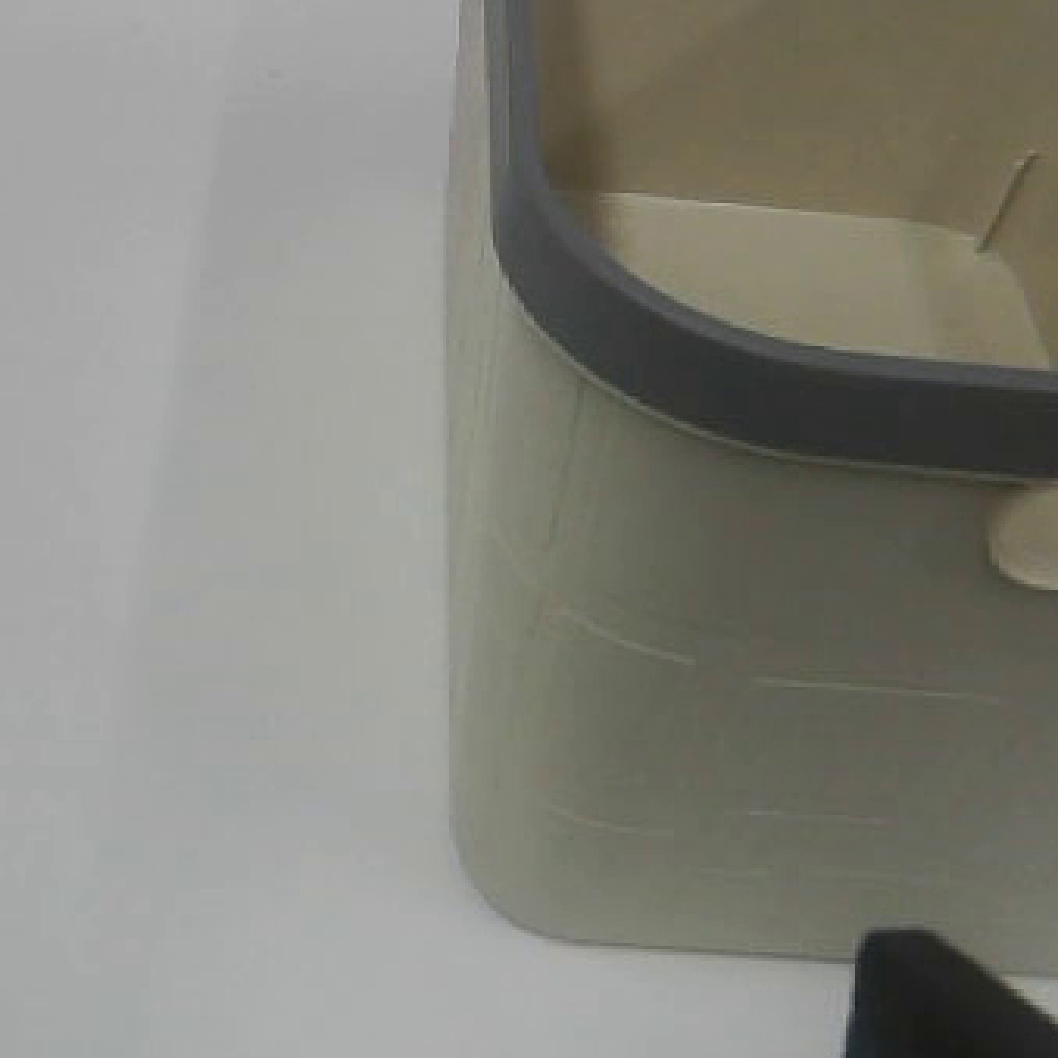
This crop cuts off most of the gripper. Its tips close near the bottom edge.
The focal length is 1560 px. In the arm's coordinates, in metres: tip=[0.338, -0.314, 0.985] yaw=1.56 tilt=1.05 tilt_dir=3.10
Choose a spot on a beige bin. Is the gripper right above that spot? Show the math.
Beige bin: pixel (872, 725)
Spot straight below the gripper: below the picture
Error right in the picture: about 0.105 m
Error up in the picture: about 0.127 m
Picture right, in the arm's axes = (cos(yaw), sin(yaw)) = (cos(1.56), sin(1.56)) = (0.011, 1.000)
Picture up, in the arm's axes = (-sin(yaw), cos(yaw)) = (-1.000, 0.011)
Move = error right * picture right + error up * picture up = 0.105 * (0.011, 1.000) + 0.127 * (-1.000, 0.011) = (-0.126, 0.106) m
Goal = tip + move = (0.338, -0.314) + (-0.126, 0.106) = (0.212, -0.208) m
Length of the move = sqrt((-0.126)^2 + 0.106^2) = 0.165 m
Lined up (within 0.02 m)? 0.165 >= 0.02, so no
